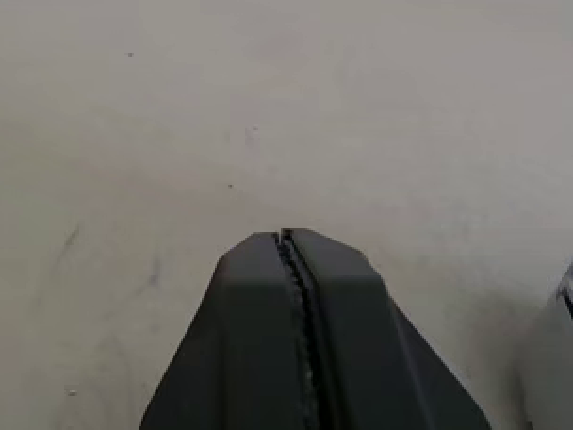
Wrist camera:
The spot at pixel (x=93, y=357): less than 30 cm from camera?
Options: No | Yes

Yes

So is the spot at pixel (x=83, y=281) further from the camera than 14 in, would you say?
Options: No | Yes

No

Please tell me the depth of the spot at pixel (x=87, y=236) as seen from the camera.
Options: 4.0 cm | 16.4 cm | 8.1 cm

16.4 cm

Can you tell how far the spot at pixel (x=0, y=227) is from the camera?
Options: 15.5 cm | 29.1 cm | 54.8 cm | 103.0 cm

15.5 cm

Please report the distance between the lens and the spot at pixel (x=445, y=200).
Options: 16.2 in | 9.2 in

9.2 in

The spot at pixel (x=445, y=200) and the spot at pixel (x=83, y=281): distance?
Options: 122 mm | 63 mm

122 mm

